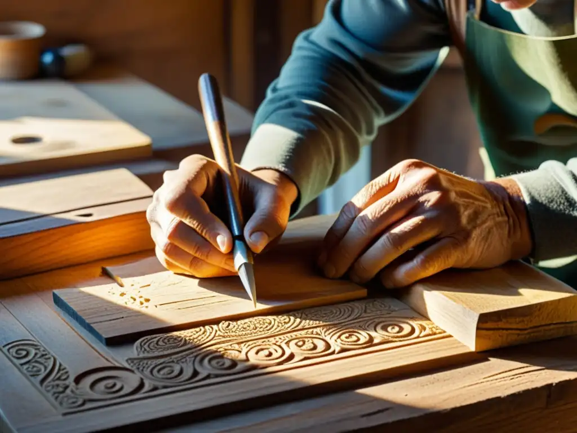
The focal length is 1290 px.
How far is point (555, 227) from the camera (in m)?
0.989
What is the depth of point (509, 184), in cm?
101.0
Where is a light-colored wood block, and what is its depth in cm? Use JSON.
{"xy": [203, 295], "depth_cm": 94.8}
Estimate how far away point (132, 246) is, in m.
1.039
